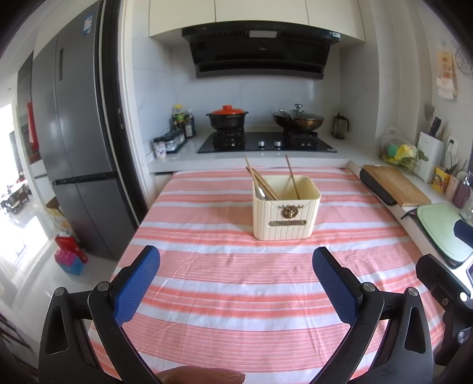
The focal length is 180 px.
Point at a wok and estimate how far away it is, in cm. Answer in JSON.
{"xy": [299, 122], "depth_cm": 87.4}
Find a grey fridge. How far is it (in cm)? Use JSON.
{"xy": [84, 149], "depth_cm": 73.9}
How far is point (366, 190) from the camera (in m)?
0.626
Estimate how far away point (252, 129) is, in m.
1.276
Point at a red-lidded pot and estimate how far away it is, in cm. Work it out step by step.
Pixel: (229, 118)
Edges: (209, 118), (245, 116)
Size in pixels = sqrt((245 - 209)^2 + (118 - 116)^2) = 36 px
True size ≈ 20.2 cm
Depth = focal length * true size / size in pixels = 180 * 20.2 / 36 = 101.0 cm
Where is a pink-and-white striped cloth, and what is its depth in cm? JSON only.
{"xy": [229, 299], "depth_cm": 32.2}
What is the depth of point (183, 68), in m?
1.055
